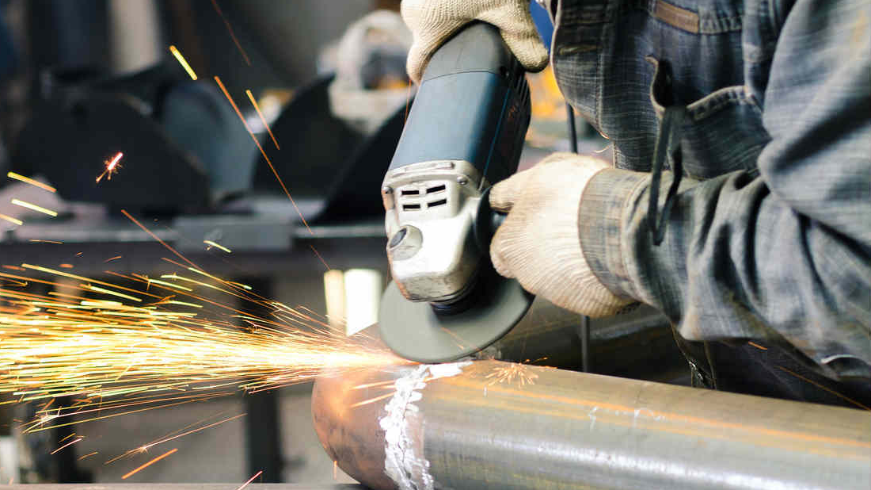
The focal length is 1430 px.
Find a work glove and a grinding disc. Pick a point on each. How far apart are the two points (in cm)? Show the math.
Work glove: pixel (550, 235), depth: about 105.5 cm
Grinding disc: pixel (450, 329), depth: about 114.9 cm
Gap in the image plane: about 9.9 cm
Depth gap = 114.9 - 105.5 = 9.4 cm
Straight-line distance = sqrt(gap in the image plane^2 + depth gap^2) = sqrt(9.9^2 + 9.4^2) = 13.7 cm
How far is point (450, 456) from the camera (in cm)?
107.8
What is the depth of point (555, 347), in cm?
129.1
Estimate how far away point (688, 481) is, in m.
0.990
